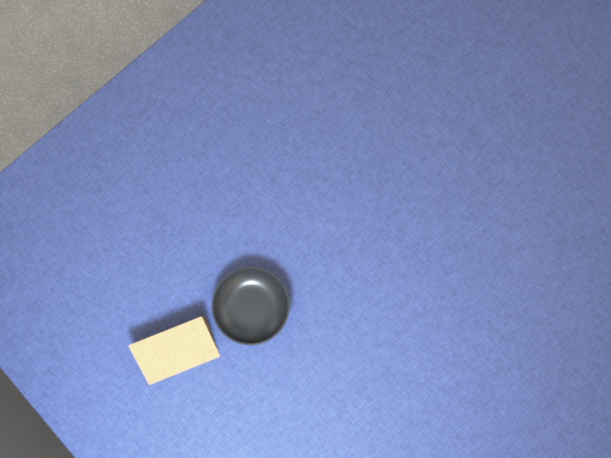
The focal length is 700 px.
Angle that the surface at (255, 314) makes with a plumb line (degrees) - 90 deg
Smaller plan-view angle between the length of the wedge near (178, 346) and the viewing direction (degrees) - 68 deg
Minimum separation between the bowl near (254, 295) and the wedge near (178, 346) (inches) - 0.6 in
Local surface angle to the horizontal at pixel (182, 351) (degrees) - 29 deg
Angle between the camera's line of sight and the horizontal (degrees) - 84 deg
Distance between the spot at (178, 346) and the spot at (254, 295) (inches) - 5.8 in
